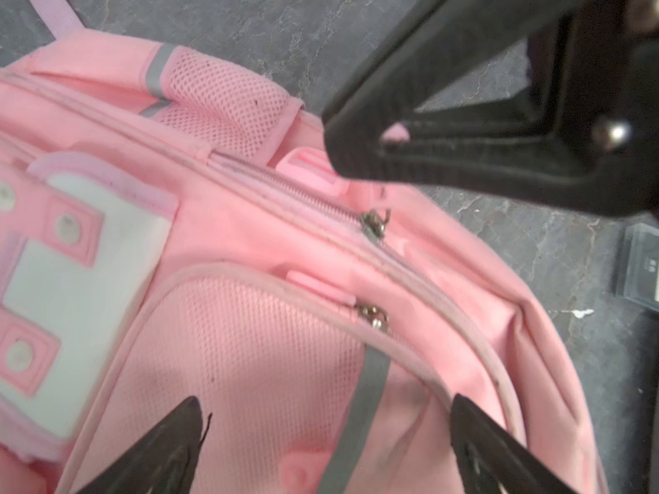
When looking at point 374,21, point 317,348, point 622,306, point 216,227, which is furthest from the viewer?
point 374,21

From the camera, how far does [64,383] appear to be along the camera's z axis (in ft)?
0.394

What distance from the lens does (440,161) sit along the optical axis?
75 millimetres

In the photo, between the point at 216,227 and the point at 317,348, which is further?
the point at 216,227

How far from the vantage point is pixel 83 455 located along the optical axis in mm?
112

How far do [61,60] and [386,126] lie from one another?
0.219m

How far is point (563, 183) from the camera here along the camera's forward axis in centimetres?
6.8

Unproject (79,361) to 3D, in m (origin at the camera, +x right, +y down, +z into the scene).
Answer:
(-0.111, 0.048, 0.122)

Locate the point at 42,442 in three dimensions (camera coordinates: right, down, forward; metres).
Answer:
(-0.125, 0.079, 0.118)

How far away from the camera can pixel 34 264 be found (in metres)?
0.128

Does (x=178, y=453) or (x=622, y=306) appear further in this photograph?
(x=622, y=306)

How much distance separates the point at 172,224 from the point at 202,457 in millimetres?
93

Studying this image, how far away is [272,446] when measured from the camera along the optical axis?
0.106m

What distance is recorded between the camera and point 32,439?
11.8 cm

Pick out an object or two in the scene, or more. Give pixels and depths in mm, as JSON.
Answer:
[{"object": "student bag", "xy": [235, 239], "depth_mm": 124}]

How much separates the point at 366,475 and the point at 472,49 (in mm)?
123

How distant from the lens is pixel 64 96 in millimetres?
149

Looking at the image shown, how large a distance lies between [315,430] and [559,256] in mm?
217
